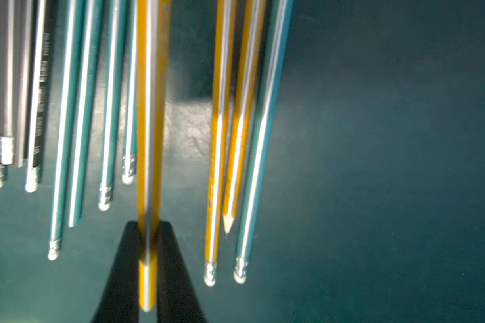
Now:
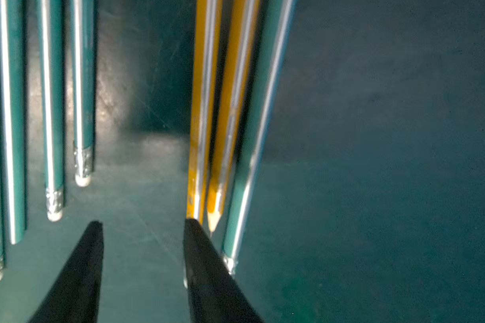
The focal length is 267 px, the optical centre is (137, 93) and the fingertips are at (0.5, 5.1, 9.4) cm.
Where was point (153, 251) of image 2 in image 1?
[179, 247]
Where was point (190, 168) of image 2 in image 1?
[210, 176]
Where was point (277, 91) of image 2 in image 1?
[275, 121]
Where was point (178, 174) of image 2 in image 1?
[201, 182]
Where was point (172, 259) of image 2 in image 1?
[194, 257]
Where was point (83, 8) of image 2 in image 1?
[137, 57]
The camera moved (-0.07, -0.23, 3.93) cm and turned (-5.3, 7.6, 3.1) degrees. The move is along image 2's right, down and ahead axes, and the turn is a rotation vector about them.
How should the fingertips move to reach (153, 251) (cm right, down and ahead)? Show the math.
In image 1: (179, 247)
Lens distortion: small
With the camera's turn undone = (179, 247) rotated by (5.3, -7.6, -3.1) degrees = (149, 213)
Parallax in y = 213 - 251 = -38 px
Pixels from centre = 213 - 93 = 120 px
Depth = (focal length × move down - pixels from centre × move ahead) / parallax = (267 × (-0.23) - 120 × 3.93) / (-38) = (-61.41 - 471.6) / (-38) = -533.01 / (-38) = 14.0 cm
Right of the camera ≈ 0.8 cm
Down from the camera ≈ 7.7 cm
From the fingertips = (right, down, depth) - fingertips = (0.8, 7.7, 14.0) - (0.5, 5.1, 9.4) = (0.3, 2.6, 4.6) cm
Would closing now pinch that exact spot? no
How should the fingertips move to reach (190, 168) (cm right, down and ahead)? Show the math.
In image 1: (210, 176)
Lens distortion: small, but non-square pixels can throw off triangulation
Depth ≈ 10.5 cm
Right of the camera ≈ 2.1 cm
Down from the camera ≈ 2.7 cm
From the fingertips = (right, down, depth) - fingertips = (2.1, 2.7, 10.5) - (0.5, 5.1, 9.4) = (1.6, -2.4, 1.1) cm
Would closing now pinch that exact spot? no
